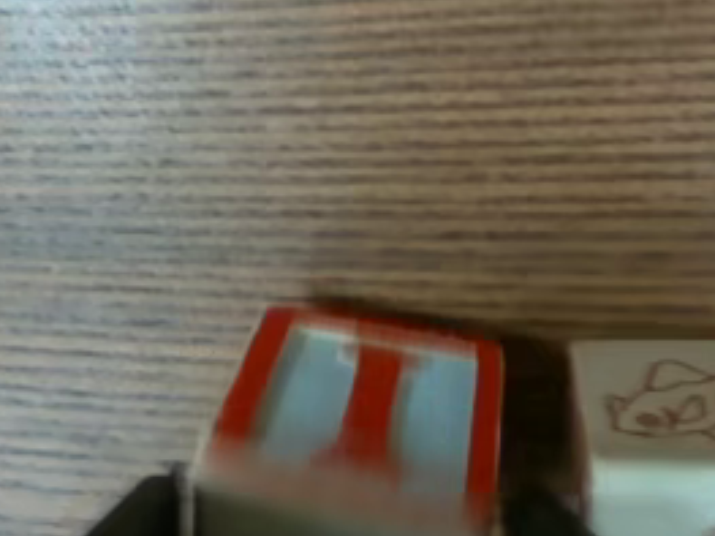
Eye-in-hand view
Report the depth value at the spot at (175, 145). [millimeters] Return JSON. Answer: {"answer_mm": 115}
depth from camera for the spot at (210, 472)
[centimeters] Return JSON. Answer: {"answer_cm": 9.0}
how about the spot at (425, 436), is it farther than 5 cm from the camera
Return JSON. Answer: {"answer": true}
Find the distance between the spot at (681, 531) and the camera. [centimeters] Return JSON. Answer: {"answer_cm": 8.7}
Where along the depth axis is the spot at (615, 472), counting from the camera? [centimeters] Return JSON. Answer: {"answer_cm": 8.7}
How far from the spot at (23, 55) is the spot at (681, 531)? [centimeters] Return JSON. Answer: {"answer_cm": 9.6}
